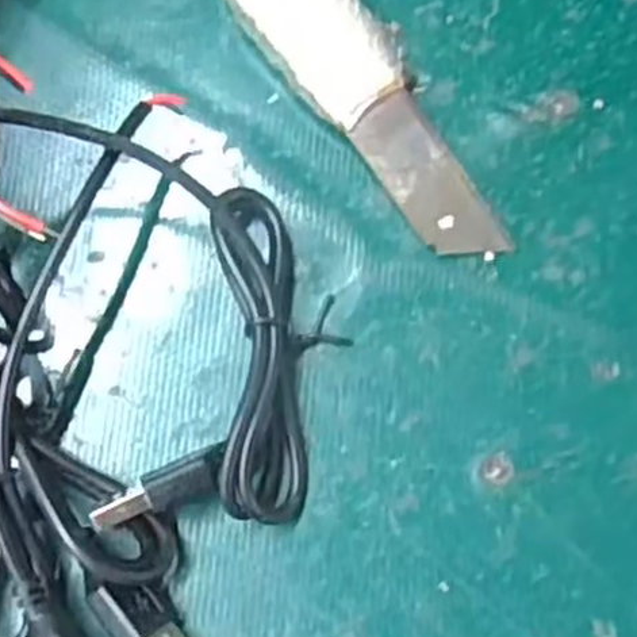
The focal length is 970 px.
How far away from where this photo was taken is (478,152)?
236 mm

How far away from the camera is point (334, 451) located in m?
0.221

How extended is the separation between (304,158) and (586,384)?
0.085m

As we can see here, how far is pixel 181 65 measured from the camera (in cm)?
24.5

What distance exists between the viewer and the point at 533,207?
23.3cm

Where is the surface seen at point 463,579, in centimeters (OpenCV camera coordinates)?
(3.2, 5.8, 21.5)

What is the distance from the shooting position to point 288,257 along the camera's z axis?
0.757 ft

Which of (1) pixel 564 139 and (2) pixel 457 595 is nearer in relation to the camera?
(2) pixel 457 595

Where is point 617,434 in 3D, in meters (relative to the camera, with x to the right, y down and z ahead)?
(0.068, 0.027, 0.221)

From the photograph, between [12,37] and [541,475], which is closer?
[541,475]

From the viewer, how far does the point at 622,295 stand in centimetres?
22.8

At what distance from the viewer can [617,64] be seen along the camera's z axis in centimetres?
24.1

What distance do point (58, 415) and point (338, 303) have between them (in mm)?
70

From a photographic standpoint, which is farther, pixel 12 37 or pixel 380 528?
pixel 12 37

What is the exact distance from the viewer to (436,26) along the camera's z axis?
0.803 feet

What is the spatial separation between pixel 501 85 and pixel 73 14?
0.109 meters

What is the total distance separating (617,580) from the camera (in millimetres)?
214

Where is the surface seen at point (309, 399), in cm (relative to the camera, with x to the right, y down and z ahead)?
(-0.2, 1.9, 22.4)

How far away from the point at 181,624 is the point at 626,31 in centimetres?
17.6
